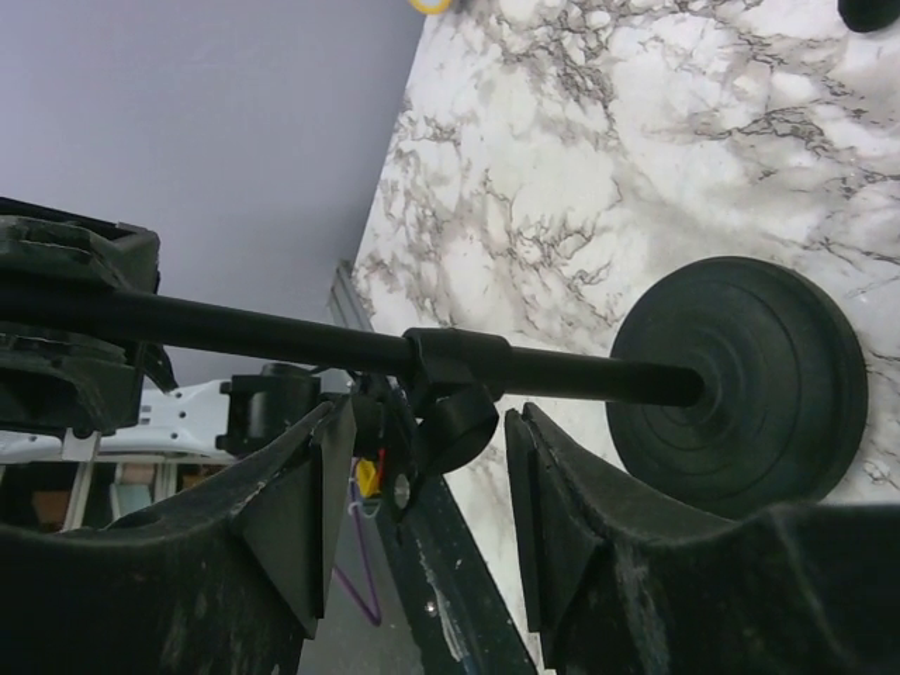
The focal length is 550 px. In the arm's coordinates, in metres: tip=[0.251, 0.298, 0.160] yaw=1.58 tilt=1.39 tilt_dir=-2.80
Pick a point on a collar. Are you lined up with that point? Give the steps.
Collar: at (450, 369)
Spot straight below the gripper: (432, 413)
Error right in the image: about 0.001 m
Error up in the image: about 0.013 m
Image right, in the arm's axes = (cos(yaw), sin(yaw)) = (cos(1.58), sin(1.58)) = (-0.009, 1.000)
Image up, in the arm's axes = (-sin(yaw), cos(yaw)) = (-1.000, -0.009)
Move = error right * image right + error up * image up = 0.001 * (-0.009, 1.000) + 0.013 * (-1.000, -0.009) = (-0.013, 0.001) m
New position = tip + move = (0.251, 0.298) + (-0.013, 0.001) = (0.238, 0.299) m
Distance to move = sqrt((-0.013)^2 + 0.001^2) = 0.013 m
Lined up (within 0.02 m)? 0.013 < 0.02, so yes
